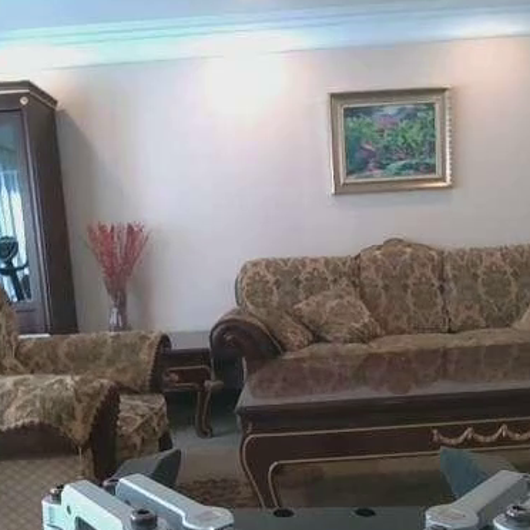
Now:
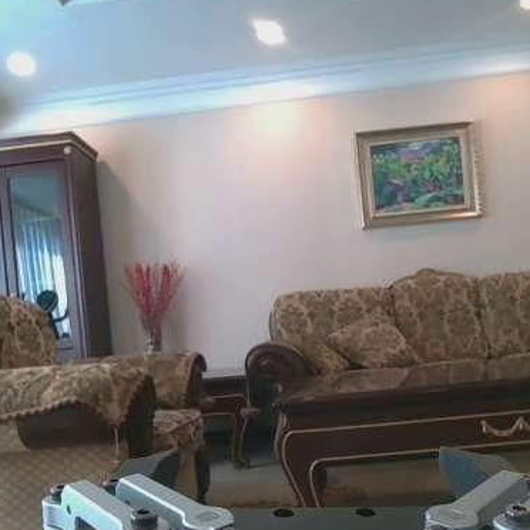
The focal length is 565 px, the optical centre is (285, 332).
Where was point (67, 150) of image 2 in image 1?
[24, 100]
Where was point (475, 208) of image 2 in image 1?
[445, 178]
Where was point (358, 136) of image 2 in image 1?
[332, 96]
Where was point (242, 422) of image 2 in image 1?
[206, 395]
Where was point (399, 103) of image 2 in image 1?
[376, 63]
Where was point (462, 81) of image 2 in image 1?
[441, 43]
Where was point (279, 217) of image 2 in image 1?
[248, 178]
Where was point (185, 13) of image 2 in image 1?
out of view
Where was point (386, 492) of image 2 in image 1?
[342, 472]
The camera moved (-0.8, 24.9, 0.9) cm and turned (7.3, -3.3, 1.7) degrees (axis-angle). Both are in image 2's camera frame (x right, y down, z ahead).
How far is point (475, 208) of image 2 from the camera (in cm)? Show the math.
Same point in image 1: (445, 178)
Lens distortion: small
With the camera's turn undone = (445, 178) rotated by (-7.3, 3.3, -1.7) degrees = (472, 246)
Parallax in y = 246 − 208 = 38 px
Pixels from centre = 246 − 332 = -86 px
Depth = (focal length × move down − pixels from centre × move ahead) / parallax = (565 × 24.9 − (-86) × 0.9) / 38 = (14068.5 − (-77.4)) / 38 = 14145.9 / 38 = 372.3 cm
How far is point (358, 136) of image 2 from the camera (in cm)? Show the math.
Same point in image 1: (332, 96)
Lens distortion: small
With the camera's turn undone = (332, 96) rotated by (-7.3, 3.3, -1.7) degrees = (356, 174)
Parallax in y = 174 − 136 = 38 px
Pixels from centre = 174 − 332 = -158 px
Depth = (focal length × move down − pixels from centre × move ahead) / parallax = (565 × 24.9 − (-158) × 0.9) / 38 = (14068.5 − (-142.2)) / 38 = 14210.7 / 38 = 374.0 cm
